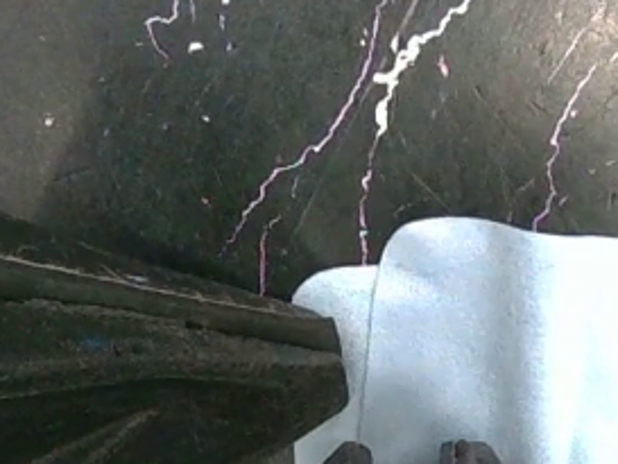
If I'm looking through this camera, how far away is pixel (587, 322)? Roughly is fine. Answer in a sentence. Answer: Pixel (587, 322) sits about 5 in away.
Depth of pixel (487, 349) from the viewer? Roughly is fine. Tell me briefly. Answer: Roughly 6 in.
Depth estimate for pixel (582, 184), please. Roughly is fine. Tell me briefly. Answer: Maybe 5 in.
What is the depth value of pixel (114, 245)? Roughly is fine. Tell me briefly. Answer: 6 in.
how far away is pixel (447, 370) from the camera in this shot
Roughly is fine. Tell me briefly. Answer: Approximately 6 in.
